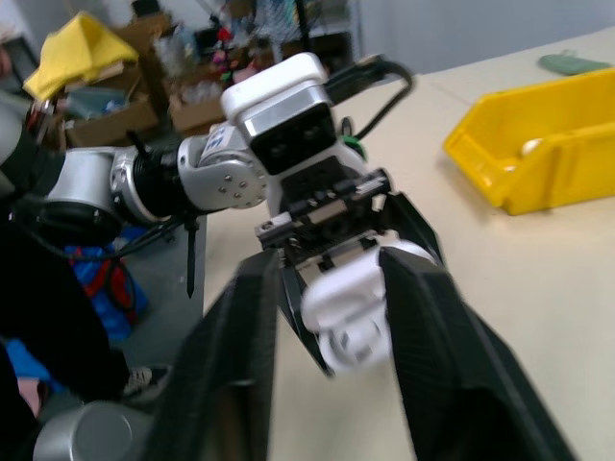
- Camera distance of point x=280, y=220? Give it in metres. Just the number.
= 0.190
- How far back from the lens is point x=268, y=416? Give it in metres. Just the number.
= 0.070
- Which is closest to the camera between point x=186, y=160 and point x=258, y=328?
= point x=258, y=328
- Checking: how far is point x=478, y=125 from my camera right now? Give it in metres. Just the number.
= 0.400
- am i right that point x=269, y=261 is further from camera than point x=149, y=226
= No
